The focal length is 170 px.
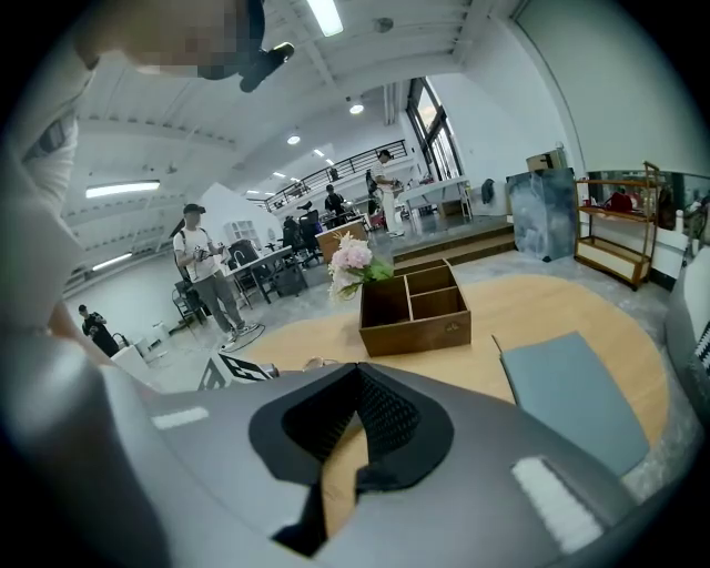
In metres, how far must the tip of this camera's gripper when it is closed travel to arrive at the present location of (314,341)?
0.34

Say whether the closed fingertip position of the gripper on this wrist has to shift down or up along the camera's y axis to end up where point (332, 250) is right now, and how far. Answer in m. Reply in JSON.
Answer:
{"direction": "up", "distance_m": 0.460}

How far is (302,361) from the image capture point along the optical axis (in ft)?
1.17

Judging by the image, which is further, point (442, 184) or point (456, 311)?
point (442, 184)

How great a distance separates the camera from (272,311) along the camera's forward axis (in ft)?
7.27

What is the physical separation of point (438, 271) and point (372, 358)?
0.22 m

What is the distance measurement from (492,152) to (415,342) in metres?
2.88

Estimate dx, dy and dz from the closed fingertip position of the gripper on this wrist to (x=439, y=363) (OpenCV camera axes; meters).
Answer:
(0.139, 0.077, 0.132)

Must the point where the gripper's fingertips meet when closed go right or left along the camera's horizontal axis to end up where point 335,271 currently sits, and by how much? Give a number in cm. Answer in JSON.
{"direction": "left", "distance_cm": 3.8}

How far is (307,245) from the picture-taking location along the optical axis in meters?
2.93

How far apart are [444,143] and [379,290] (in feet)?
15.52

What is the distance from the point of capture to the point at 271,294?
316.4cm

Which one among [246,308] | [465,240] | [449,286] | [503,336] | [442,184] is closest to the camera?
[503,336]

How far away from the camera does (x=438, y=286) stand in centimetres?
32.7

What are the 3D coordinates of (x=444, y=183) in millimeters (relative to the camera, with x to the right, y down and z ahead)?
(1318, -1501, 2166)

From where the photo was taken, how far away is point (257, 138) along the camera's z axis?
188.8 centimetres

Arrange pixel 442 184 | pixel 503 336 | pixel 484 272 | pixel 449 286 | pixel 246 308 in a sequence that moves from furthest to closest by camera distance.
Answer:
pixel 246 308 → pixel 442 184 → pixel 484 272 → pixel 449 286 → pixel 503 336

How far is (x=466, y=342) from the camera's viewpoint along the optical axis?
24.8cm

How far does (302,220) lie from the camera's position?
2.97m

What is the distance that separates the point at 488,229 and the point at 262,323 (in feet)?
9.94

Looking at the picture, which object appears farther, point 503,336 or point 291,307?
point 291,307

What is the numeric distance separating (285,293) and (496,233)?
3.22 meters

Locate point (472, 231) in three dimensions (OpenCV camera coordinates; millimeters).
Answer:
(1414, -632, 1790)

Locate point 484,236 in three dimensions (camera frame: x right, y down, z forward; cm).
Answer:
(149.8, -53.9, 167.2)

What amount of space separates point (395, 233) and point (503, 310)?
2859mm

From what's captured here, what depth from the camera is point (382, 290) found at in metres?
0.36

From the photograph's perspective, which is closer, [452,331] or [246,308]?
[452,331]
